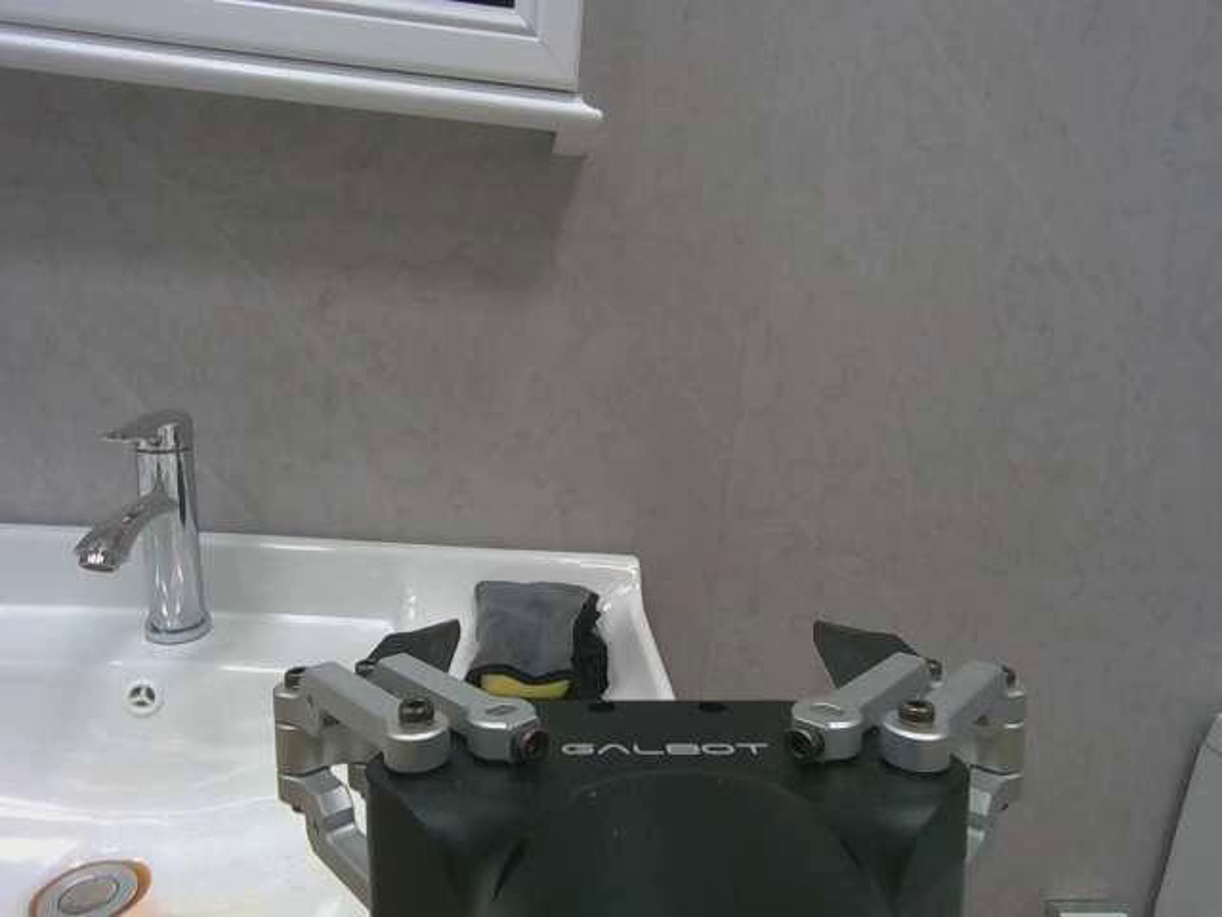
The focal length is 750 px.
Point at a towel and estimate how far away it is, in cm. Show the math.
Pixel: (531, 619)
Edges: (472, 640), (604, 640)
Size in pixels = 604 - 472 = 132 px
True size ≈ 10.4 cm
Depth = focal length × true size / size in pixels = 750 × 10.4 / 132 = 59.1 cm
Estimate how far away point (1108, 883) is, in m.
0.88
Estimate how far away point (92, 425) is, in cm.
65.6
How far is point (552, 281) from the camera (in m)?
0.67
